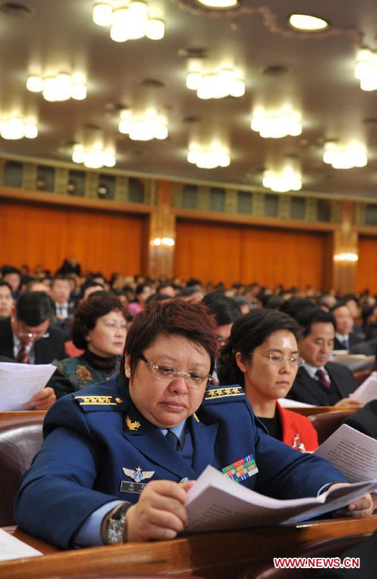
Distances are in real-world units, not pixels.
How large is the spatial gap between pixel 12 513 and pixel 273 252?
773 inches

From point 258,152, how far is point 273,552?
562 inches

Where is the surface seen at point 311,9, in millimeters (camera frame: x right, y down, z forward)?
(1306, -2980, 7621)

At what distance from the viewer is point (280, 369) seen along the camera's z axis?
9.83 ft

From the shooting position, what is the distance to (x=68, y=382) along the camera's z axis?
393 centimetres

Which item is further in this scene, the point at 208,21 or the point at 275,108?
the point at 275,108

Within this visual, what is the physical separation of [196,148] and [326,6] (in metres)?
7.60

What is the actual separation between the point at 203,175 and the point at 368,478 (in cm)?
1667

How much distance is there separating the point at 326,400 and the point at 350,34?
5.22 metres

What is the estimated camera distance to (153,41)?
8.81 metres

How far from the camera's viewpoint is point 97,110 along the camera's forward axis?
12.4 meters

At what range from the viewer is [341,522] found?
62.1 inches

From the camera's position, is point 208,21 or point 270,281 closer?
point 208,21

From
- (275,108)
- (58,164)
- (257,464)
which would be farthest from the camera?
(58,164)

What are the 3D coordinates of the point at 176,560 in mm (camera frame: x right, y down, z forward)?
(-22, 512, 1356)

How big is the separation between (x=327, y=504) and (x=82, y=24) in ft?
25.5

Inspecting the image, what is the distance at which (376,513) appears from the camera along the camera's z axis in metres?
1.90

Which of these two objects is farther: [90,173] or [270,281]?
[270,281]

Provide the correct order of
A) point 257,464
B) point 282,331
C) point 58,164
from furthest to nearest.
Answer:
1. point 58,164
2. point 282,331
3. point 257,464

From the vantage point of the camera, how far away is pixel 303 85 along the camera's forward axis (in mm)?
10383

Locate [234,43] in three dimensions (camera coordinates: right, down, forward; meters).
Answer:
(0.56, -2.97, 8.64)

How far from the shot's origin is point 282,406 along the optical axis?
3484 millimetres

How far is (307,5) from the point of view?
7.50 m
